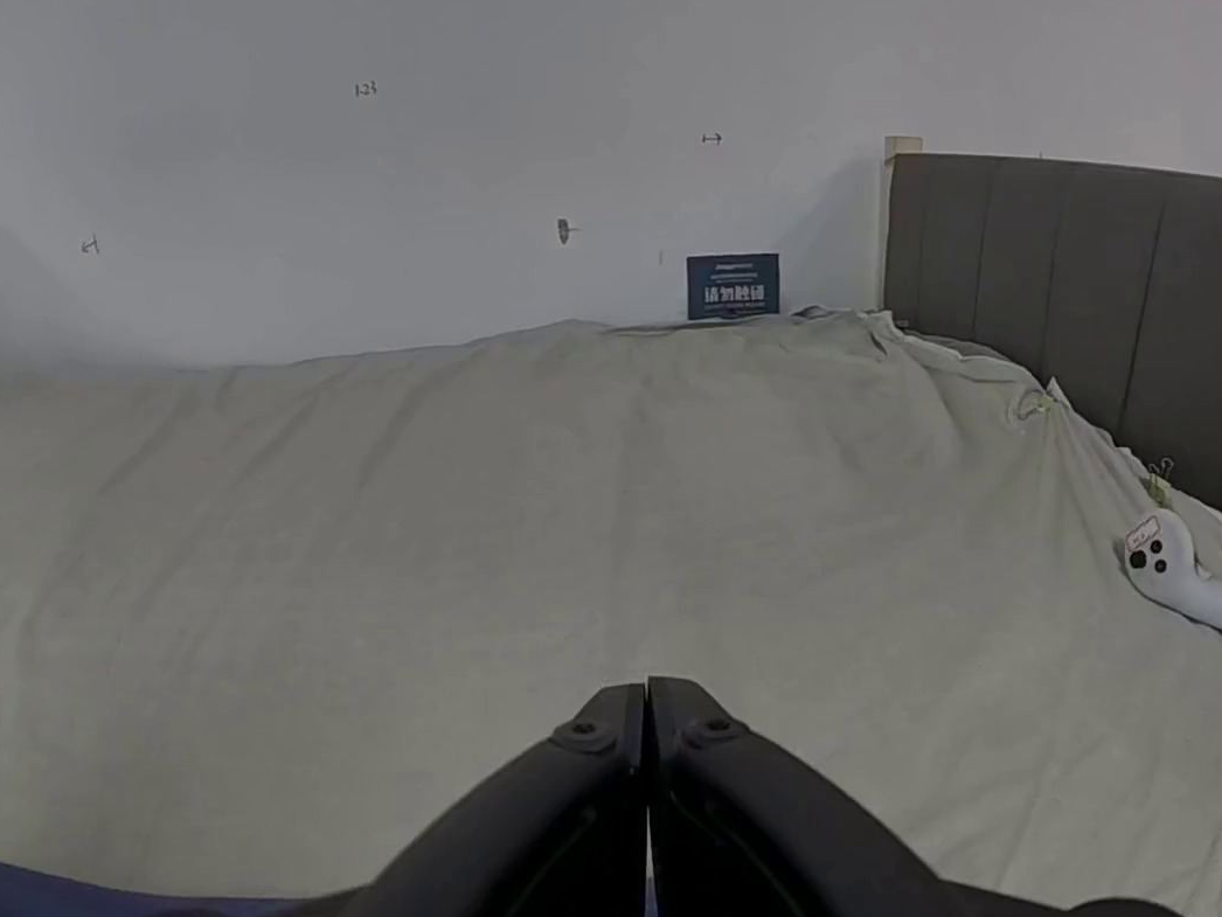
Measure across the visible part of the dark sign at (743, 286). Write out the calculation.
Real size ≈ 17.3 cm
Opposite edges: (689, 288), (778, 285)
Size in pixels = √((778 - 689)² + (288 - 285)²) = 89 px
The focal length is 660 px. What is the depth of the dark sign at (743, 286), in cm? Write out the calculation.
Depth = focal length · real size / size in pixels = 660 · 17.3 / 89 = 128.3 cm
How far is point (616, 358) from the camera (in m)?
0.959
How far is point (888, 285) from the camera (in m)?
1.118
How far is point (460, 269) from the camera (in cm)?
113.8
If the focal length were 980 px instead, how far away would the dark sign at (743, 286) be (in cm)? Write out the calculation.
Depth = focal length · real size / size in pixels = 980 · 17.3 / 89 = 190.5 cm
